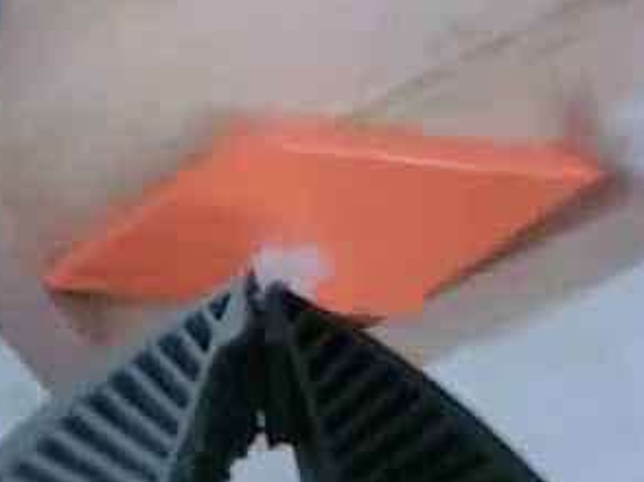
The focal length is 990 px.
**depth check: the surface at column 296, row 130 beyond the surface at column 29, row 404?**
no

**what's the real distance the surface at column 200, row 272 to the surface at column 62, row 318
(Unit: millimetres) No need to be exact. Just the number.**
24

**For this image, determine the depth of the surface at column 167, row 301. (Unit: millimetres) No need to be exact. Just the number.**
155

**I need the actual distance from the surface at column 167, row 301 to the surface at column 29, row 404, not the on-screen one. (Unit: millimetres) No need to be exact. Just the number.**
31

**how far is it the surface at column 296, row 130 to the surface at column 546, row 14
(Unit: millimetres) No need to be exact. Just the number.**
39

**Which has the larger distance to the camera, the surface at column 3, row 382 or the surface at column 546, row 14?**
surface at column 3, row 382

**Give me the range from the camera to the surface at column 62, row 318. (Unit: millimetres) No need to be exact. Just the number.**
157

